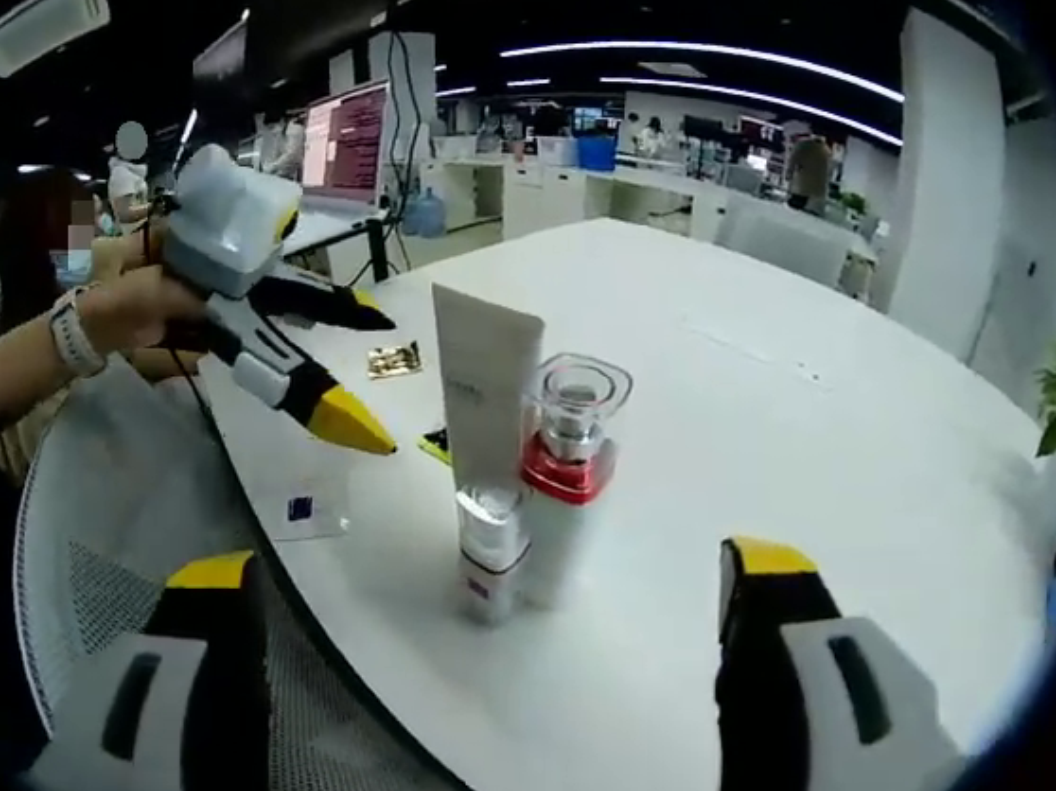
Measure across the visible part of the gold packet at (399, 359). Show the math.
Actual span: about 6.3 cm
Opposite edges: (368, 366), (418, 356)
Apparent span = sqrt((418 - 368)^2 + (366 - 356)^2) = 51 px
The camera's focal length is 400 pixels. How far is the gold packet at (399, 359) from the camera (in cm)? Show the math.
Distance from the camera = focal length * actual span / apparent span = 400 * 6.3 / 51 = 49.4 cm
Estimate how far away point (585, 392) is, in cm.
14.7
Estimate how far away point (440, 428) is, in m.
0.371
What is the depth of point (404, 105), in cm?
349.1
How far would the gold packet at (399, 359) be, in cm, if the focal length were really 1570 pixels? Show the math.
Distance from the camera = focal length * actual span / apparent span = 1570 * 6.3 / 51 = 193.9 cm
